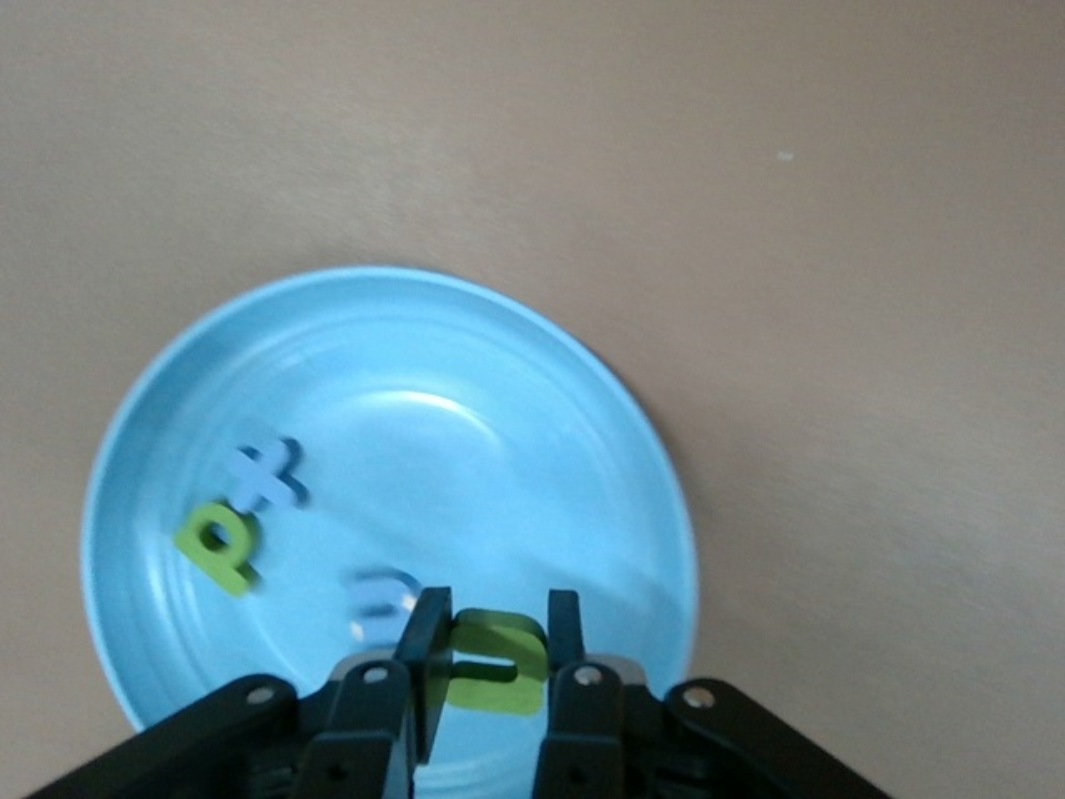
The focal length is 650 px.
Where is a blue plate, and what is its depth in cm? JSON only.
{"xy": [478, 458], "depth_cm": 21.9}
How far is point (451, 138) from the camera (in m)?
0.21
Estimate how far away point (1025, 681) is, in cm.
21.7
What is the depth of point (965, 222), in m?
0.20
